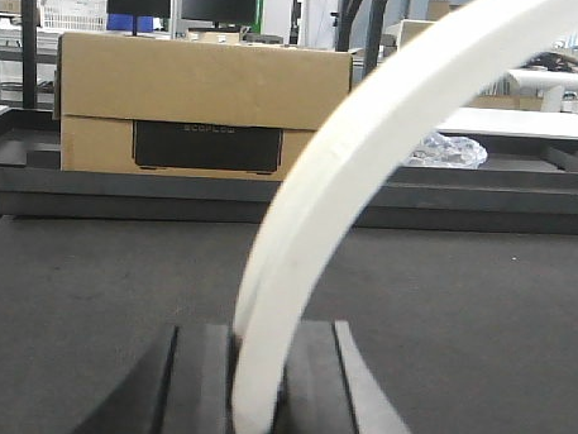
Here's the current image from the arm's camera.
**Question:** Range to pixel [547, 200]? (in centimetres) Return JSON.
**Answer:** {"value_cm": 109.0}

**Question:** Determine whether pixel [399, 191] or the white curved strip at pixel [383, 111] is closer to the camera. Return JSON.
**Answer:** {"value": "white curved strip at pixel [383, 111]"}

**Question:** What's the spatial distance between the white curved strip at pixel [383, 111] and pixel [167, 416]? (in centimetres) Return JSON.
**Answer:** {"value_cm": 4.8}

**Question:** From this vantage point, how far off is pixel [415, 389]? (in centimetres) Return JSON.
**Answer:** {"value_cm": 64.6}

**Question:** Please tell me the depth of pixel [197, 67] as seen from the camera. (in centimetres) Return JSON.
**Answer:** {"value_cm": 95.5}

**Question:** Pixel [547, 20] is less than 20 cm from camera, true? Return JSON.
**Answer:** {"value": true}

